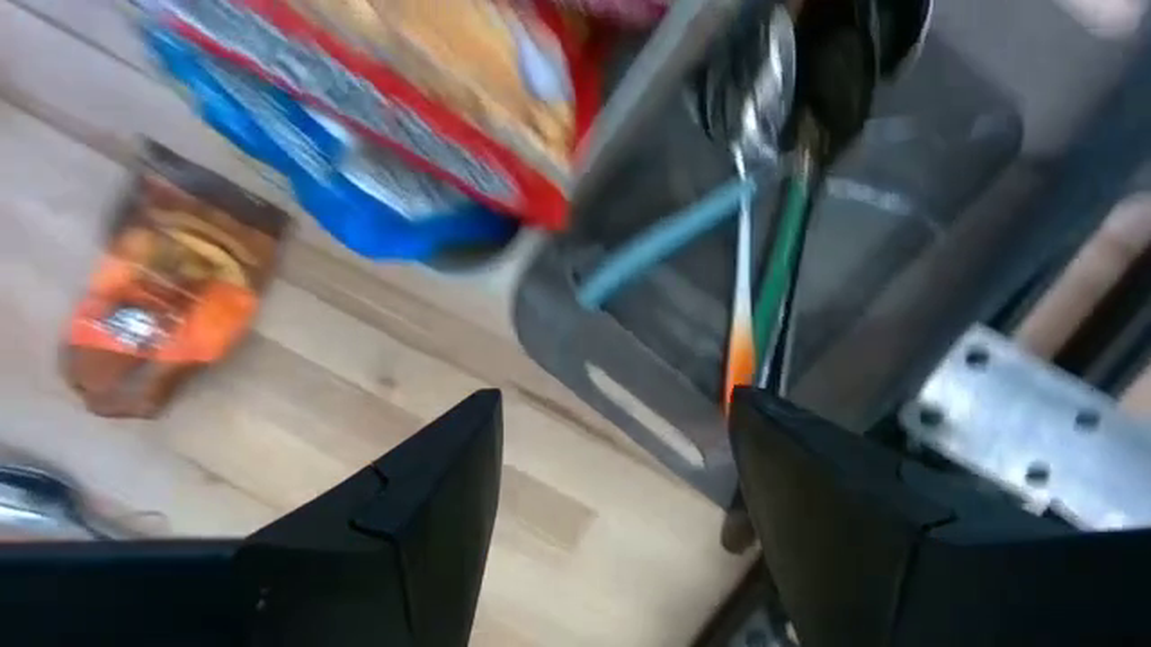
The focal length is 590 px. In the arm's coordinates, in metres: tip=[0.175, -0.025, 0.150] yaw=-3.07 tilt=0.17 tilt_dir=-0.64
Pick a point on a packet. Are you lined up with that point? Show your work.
Packet: at (166, 308)
Spot straight below the gripper: (640, 272)
Gap right in the image ≈ -0.217 m
Gap up in the image ≈ -0.017 m
Image right, in the arm's axes = (cos(yaw), sin(yaw)) = (cos(-3.07), sin(-3.07)) = (-0.997, -0.072)
Image up, in the arm's axes = (-sin(yaw), cos(yaw)) = (0.072, -0.997)
Move = gap right * image right + gap up * image up = -0.217 * (-0.997, -0.072) + (-0.017) * (0.072, -0.997) = (0.215, 0.033) m
New position = tip + move = (0.175, -0.025) + (0.215, 0.033) = (0.390, 0.008) m
Distance to move = sqrt(0.215^2 + 0.033^2) = 0.218 m
Lined up (within 0.02 m)? 0.218 >= 0.02, so no
